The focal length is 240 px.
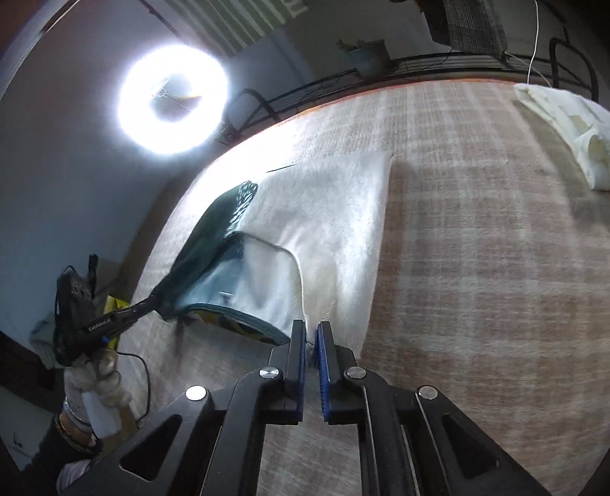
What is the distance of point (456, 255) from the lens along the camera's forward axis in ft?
0.45

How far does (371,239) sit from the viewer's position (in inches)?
6.32

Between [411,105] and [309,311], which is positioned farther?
[411,105]

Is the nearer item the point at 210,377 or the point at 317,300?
the point at 317,300

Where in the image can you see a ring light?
(174, 99)

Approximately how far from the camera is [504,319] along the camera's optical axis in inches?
4.05

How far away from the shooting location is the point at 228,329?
212 mm

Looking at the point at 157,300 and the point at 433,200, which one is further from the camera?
the point at 157,300

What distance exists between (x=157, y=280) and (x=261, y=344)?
0.34m

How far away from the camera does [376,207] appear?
0.17 m

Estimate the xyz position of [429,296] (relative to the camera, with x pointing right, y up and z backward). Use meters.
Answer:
(0.079, -0.020, -0.137)

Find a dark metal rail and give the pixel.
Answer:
(406, 72)

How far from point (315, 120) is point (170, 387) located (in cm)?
45.7

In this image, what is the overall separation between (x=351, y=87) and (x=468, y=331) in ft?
2.57

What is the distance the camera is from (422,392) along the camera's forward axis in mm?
63

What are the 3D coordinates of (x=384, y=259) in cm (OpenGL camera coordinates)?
(5.7, 0.5, -16.6)

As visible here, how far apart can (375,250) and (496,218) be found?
0.10m

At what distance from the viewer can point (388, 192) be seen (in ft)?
0.63

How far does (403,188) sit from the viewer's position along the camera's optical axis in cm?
18.6
